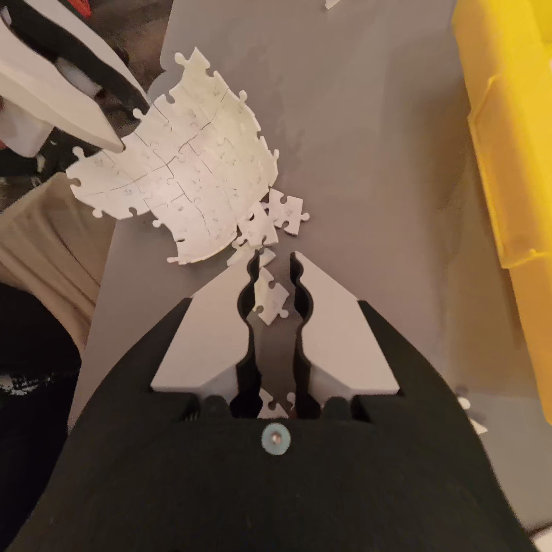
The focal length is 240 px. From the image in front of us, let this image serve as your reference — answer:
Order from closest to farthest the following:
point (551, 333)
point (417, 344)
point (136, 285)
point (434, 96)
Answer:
point (551, 333), point (417, 344), point (434, 96), point (136, 285)

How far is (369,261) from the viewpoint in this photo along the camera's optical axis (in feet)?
0.49

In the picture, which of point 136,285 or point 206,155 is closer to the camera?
point 206,155

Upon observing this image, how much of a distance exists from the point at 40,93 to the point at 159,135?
66 mm

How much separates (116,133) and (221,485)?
0.18 m

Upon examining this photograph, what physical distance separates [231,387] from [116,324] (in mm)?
190

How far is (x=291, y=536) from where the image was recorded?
0.04 meters

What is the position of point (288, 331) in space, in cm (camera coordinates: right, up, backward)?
(0.8, -3.8, -15.9)

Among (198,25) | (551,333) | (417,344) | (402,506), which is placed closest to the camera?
(402,506)

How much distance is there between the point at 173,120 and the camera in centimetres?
17.0

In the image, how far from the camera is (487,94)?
0.10m

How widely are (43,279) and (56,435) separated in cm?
17.7

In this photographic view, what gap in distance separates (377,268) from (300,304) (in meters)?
0.07

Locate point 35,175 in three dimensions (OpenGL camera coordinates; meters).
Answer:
(-1.386, 0.581, -1.361)

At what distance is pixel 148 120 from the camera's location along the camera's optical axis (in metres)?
0.17

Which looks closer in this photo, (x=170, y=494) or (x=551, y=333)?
(x=170, y=494)

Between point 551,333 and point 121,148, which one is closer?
point 551,333

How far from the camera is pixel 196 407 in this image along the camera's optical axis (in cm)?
6.2

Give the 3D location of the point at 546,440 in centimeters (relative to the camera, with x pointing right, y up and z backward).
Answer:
(12.6, -7.7, -11.0)

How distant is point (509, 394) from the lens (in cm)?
11.7

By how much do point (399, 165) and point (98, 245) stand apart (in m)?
0.33

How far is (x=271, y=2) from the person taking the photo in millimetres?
230

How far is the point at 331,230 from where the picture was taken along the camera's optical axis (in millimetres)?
161
